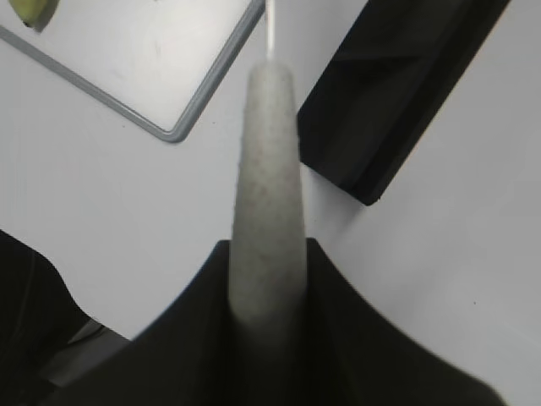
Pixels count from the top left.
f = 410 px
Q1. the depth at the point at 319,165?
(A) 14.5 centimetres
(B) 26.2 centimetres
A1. (B)

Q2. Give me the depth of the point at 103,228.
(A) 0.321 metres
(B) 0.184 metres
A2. (A)

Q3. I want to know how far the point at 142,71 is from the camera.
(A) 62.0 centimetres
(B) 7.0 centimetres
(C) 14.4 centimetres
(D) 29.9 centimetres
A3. (D)

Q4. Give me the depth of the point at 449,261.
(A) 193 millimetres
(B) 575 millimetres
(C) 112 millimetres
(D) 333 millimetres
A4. (D)

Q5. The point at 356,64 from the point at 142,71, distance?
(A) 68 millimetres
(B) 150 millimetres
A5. (B)

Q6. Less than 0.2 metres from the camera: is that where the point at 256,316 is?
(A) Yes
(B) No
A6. (A)

